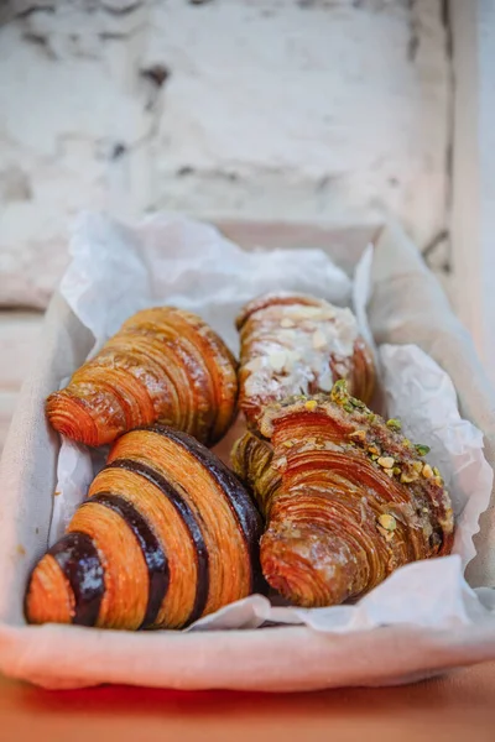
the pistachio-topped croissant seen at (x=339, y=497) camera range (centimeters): 52.8
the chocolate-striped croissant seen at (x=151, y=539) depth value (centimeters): 51.0
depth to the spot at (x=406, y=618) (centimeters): 48.5
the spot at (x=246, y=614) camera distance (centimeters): 50.7
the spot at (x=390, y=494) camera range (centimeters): 53.7
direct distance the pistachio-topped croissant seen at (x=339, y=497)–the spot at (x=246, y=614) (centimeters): 6.9
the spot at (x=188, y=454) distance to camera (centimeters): 55.5
